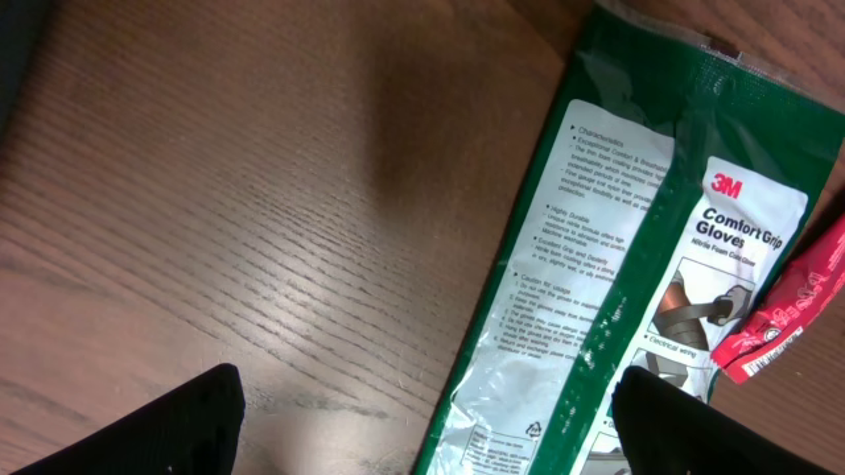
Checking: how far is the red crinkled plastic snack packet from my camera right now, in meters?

0.201 m

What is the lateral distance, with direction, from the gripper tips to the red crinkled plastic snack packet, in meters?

right: 0.182 m

